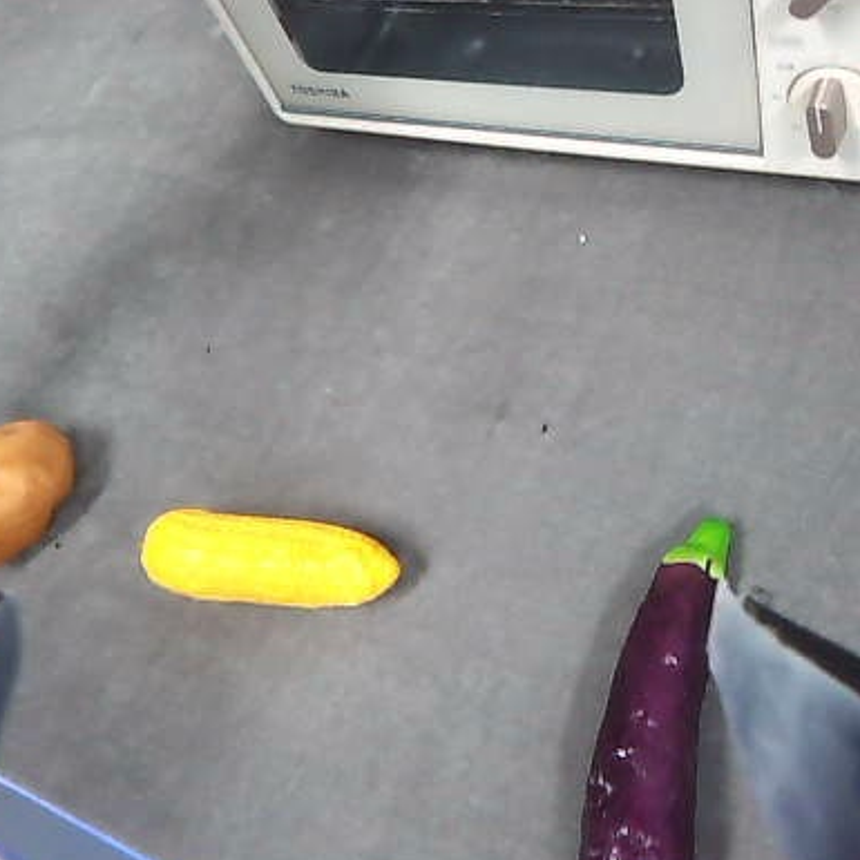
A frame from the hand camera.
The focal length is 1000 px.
1. From where the fingers are now, what move reaches the eggplant @ <637, 827>? Give all three directions.
91 millimetres to the right / 193 millimetres down / 178 millimetres forward.
